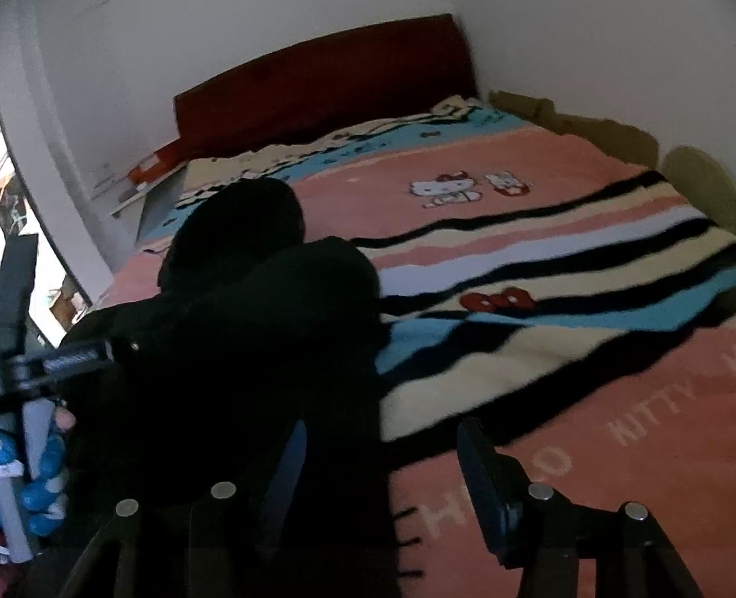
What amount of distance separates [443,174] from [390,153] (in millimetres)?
309

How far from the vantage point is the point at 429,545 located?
0.493 ft

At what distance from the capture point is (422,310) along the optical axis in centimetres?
38.2

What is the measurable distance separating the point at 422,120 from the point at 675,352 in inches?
49.97

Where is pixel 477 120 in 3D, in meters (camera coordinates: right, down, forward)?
(0.379, -0.650, 1.066)

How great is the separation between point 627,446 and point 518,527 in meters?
0.179

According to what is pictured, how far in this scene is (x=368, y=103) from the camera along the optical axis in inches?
55.45

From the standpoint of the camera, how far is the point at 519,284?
356 millimetres

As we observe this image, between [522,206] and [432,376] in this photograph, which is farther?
[522,206]

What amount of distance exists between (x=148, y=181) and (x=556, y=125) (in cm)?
171.7

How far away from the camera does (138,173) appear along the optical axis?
4.420ft

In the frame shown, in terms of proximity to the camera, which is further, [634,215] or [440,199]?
[440,199]

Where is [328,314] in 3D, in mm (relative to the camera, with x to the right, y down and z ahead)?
(-36, 14, 311)

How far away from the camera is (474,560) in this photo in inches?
5.35

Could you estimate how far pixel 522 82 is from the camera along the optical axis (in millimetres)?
956

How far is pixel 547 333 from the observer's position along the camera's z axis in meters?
0.234

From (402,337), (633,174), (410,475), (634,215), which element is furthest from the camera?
(633,174)

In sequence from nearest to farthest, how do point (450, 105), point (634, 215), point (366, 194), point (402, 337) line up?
point (402, 337), point (634, 215), point (366, 194), point (450, 105)

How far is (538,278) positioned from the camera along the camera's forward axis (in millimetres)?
359

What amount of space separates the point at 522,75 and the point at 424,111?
0.573 meters

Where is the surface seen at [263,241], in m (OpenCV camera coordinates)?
(-0.170, -0.096, 0.538)

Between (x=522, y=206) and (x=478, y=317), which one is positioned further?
(x=522, y=206)

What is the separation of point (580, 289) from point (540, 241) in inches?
4.58
